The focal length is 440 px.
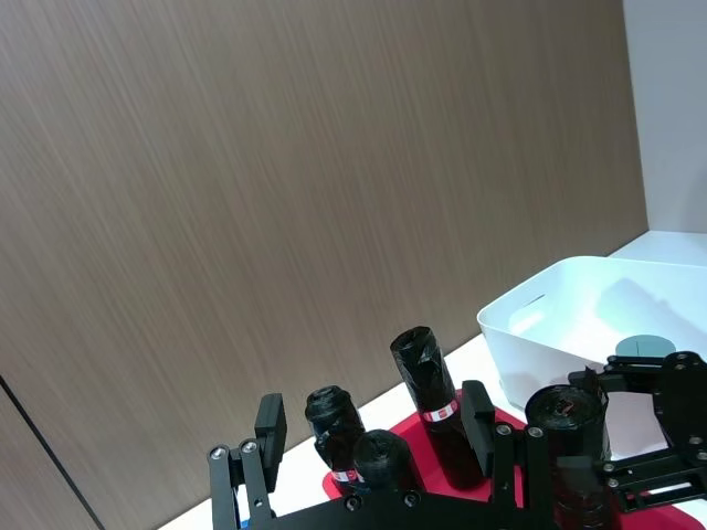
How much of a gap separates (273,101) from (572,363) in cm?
42.3

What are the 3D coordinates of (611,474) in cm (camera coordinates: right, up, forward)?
(13.3, -11.2, 22.4)

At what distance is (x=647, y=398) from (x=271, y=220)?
1.362 feet

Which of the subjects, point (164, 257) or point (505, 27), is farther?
point (505, 27)

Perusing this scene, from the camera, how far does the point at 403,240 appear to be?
612mm

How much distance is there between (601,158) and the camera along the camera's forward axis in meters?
0.759

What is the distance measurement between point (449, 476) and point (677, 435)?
0.814ft

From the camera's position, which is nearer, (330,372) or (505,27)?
(330,372)

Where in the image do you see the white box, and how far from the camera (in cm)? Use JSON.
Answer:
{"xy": [552, 320], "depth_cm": 57.2}

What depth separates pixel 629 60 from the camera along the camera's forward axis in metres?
0.754

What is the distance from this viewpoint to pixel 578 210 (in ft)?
2.469

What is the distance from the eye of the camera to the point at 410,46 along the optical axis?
576 mm

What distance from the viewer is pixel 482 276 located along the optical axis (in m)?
0.682

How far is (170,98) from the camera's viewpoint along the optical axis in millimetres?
465

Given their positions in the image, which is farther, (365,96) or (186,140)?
(365,96)

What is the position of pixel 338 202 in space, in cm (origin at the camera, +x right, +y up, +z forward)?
(-2.2, 7.3, 56.2)

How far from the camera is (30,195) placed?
42.3 cm

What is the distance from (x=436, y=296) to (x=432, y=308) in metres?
0.019
